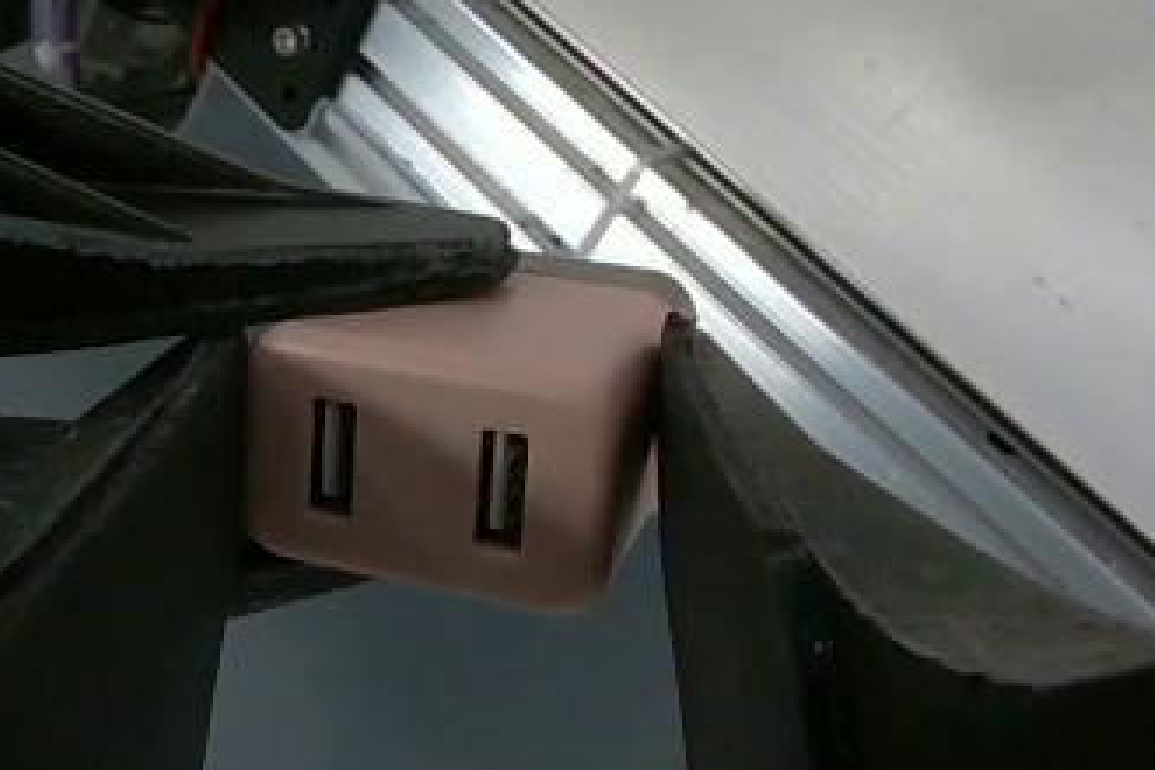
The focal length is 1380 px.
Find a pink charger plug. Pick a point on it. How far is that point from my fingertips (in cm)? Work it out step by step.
Where the fingertips would meet: pixel (450, 356), depth ≈ 14.9 cm
Pink charger plug: pixel (446, 446), depth ≈ 13.5 cm
Ahead = object depth - fingertip depth = 13.5 - 14.9 = -1.4 cm
Right of the fingertips ≈ 0.0 cm
Down from the fingertips ≈ 0.7 cm
Total distance = √(ahead² + right² + down²) = √((-1.4)² + 0.0² + 0.7²) = 1.6 cm
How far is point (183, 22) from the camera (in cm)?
49.6
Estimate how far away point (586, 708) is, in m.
0.46
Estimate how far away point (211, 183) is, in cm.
16.6
